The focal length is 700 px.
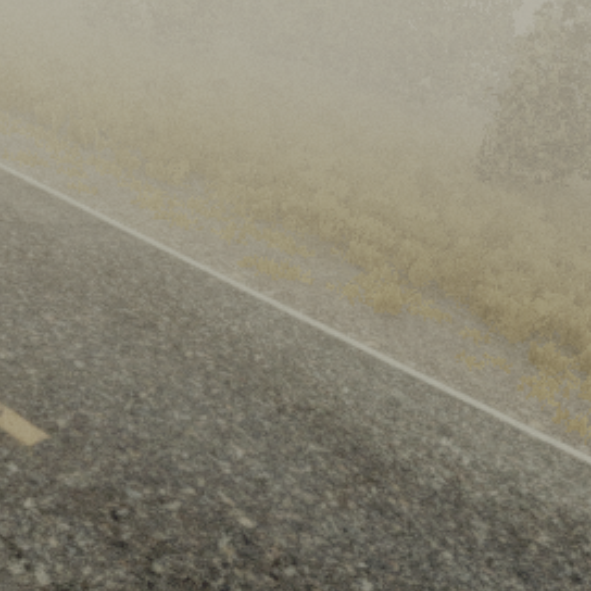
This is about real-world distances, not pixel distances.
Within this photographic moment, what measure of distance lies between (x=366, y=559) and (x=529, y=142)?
1376cm

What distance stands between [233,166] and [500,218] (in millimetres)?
5078

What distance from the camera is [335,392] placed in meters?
6.52

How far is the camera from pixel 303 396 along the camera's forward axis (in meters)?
6.29

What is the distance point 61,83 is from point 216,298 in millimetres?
11197

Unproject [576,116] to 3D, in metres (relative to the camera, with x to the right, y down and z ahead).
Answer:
(6.68, -4.25, 16.18)

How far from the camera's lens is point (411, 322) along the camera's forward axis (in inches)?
350

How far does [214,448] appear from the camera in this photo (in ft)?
17.4

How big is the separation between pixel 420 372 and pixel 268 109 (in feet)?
38.1

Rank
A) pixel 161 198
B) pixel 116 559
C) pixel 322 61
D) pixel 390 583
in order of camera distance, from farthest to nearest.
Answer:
1. pixel 322 61
2. pixel 161 198
3. pixel 390 583
4. pixel 116 559

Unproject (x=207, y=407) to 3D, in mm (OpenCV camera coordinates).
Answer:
(-713, 912, 5750)

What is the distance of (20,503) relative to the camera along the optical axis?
4386mm

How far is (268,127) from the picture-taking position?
53.5 ft

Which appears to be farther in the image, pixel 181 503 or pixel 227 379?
pixel 227 379

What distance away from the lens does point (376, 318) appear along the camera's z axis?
874 centimetres

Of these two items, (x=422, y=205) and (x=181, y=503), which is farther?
(x=422, y=205)

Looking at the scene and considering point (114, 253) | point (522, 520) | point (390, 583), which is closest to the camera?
point (390, 583)

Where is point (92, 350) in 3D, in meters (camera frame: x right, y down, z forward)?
(-1.75, 0.47, 6.08)

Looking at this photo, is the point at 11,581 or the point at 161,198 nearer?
the point at 11,581

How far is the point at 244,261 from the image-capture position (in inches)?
357

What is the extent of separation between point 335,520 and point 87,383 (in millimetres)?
2254

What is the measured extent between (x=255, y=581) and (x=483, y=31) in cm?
2280

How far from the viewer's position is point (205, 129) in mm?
14781
